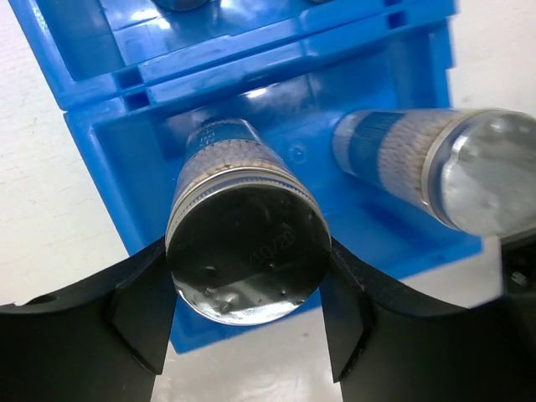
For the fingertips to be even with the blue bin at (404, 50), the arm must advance 16.5 cm.
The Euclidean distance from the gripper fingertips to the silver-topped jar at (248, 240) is 4.4 cm.
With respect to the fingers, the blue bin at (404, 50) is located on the right.
